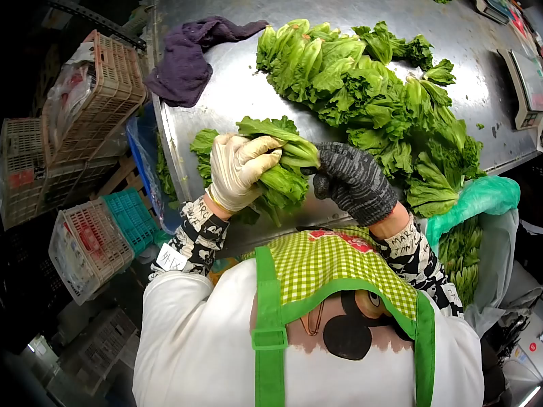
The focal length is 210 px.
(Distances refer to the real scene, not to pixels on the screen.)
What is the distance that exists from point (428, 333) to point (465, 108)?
1.881ft

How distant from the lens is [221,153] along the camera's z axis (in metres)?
0.249

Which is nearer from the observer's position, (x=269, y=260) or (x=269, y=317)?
(x=269, y=317)

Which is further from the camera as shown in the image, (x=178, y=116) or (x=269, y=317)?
(x=178, y=116)

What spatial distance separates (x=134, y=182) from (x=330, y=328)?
1516 mm

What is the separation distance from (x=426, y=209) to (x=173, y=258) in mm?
480

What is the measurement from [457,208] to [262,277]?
0.416 m

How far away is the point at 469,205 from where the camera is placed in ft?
0.975

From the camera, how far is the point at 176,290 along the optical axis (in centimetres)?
24.5

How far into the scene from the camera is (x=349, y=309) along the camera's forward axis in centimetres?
18.6

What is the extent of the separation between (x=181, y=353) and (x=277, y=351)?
96 mm

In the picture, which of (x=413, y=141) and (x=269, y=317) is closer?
(x=269, y=317)

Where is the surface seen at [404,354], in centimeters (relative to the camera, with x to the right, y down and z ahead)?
(12.8, 14.8, 13.1)

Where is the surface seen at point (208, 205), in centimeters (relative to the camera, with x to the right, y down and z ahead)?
(-9.5, 0.3, 30.5)

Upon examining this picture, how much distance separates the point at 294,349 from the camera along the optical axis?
149 mm

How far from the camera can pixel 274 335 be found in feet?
0.499

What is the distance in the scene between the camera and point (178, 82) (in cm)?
35.5

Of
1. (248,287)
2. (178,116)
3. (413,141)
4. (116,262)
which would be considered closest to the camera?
(248,287)

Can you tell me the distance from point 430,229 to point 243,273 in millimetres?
363

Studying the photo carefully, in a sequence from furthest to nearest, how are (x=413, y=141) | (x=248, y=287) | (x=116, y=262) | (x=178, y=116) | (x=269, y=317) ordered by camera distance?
(x=116, y=262) → (x=178, y=116) → (x=413, y=141) → (x=248, y=287) → (x=269, y=317)

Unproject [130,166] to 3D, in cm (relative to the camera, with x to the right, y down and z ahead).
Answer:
(-98.8, -26.1, 119.2)

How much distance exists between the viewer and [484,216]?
414 mm

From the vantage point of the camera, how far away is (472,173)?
0.279m
